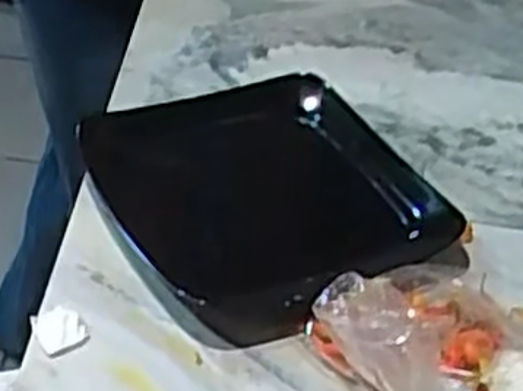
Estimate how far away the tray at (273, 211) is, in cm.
70.0
